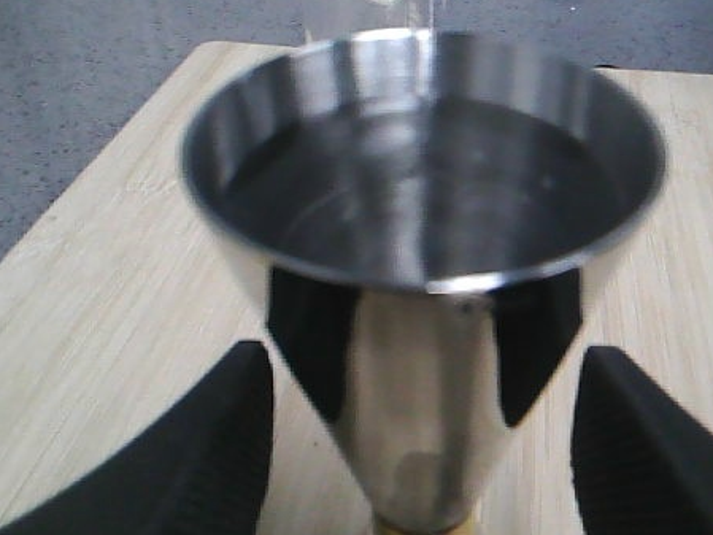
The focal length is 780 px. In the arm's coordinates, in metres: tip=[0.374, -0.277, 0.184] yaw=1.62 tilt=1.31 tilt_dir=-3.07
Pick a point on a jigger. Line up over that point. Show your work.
Jigger: pixel (420, 240)
Going straight down, the gripper lands at: (426, 397)
Gap right in the image: about 0.001 m
Gap up in the image: about -0.006 m, after correcting for the viewing angle (in raw pixels, the point is above the landing spot)
Image right, in the arm's axes = (cos(yaw), sin(yaw)) = (cos(1.62), sin(1.62)) = (-0.049, 0.999)
Image up, in the arm's axes = (-sin(yaw), cos(yaw)) = (-0.999, -0.049)
Move = gap right * image right + gap up * image up = 0.001 * (-0.049, 0.999) + (-0.006) * (-0.999, -0.049) = (0.006, 0.001) m
Target = tip + move = (0.374, -0.277) + (0.006, 0.001) = (0.380, -0.276) m
Length of the move = sqrt(0.006^2 + 0.001^2) = 0.006 m
Already lined up (within 0.02 m)? 0.006 < 0.02, so yes
